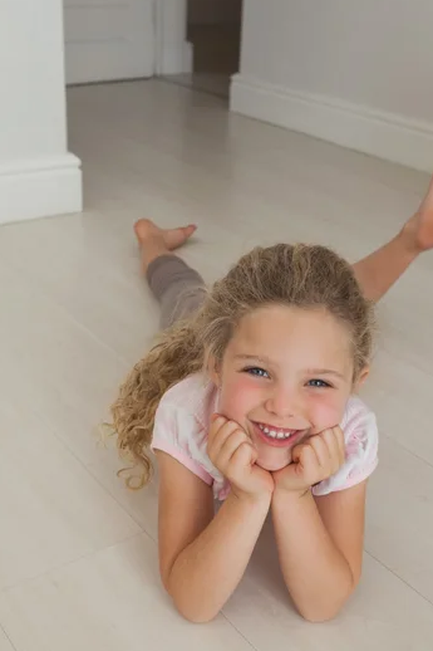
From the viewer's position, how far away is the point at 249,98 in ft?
10.5

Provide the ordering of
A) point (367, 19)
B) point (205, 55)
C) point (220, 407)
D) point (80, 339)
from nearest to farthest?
point (220, 407) < point (80, 339) < point (367, 19) < point (205, 55)

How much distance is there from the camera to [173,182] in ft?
7.76

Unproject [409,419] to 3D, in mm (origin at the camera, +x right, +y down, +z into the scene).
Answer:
(281, 136, 1243)

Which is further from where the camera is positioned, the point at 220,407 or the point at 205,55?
the point at 205,55

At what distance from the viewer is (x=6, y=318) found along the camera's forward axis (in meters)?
1.50

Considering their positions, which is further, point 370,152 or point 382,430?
point 370,152

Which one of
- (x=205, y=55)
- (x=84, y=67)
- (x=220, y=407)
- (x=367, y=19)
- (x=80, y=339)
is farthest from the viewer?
(x=205, y=55)

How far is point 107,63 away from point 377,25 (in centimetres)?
147

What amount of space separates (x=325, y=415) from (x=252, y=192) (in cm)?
157

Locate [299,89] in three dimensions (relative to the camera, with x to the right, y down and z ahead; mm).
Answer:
(291, -826, 3008)

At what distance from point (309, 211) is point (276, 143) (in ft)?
2.47

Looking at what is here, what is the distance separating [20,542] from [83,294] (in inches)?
28.3

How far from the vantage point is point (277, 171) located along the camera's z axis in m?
2.51

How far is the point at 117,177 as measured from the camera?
7.82 feet

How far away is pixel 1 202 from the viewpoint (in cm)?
198

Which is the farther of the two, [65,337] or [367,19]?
[367,19]

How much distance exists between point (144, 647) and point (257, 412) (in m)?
0.26

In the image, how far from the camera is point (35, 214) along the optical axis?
2035 millimetres

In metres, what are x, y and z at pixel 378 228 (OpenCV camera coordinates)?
(0.39, -0.23, 2.06)

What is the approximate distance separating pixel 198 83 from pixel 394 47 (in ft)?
4.24

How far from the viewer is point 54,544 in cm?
96

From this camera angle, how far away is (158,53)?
3844 millimetres
